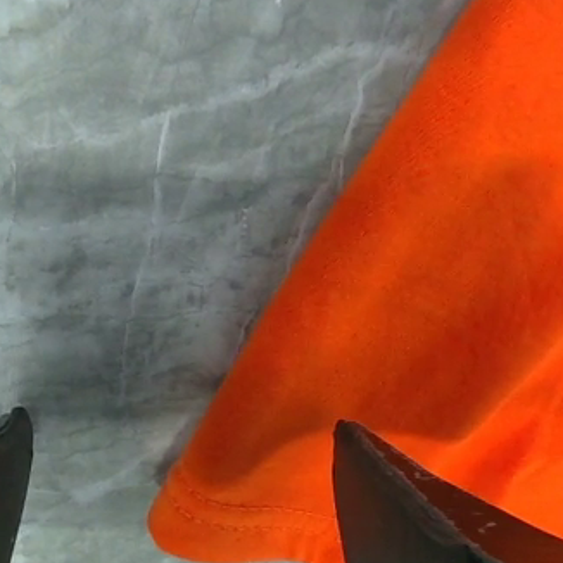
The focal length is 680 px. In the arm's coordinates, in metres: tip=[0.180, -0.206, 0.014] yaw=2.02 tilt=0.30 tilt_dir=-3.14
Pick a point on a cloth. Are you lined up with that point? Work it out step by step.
Cloth: pixel (525, 294)
Where the gripper would land: (176, 409)
Error right in the picture ≈ 0.068 m
Error up in the picture ≈ 0.034 m
Picture right, in the arm's axes = (cos(yaw), sin(yaw)) = (cos(2.02), sin(2.02)) = (-0.434, 0.901)
Picture up, in the arm's axes = (-sin(yaw), cos(yaw)) = (-0.901, -0.434)
Move = error right × picture right + error up × picture up = 0.068 × (-0.434, 0.901) + 0.034 × (-0.901, -0.434) = (-0.060, 0.047) m
Goal = tip + move = (0.180, -0.206) + (-0.060, 0.047) = (0.120, -0.159) m
Length of the move = √((-0.060)² + 0.047²) = 0.076 m
Lined up (within 0.02 m)? 0.076 ≥ 0.02, so no
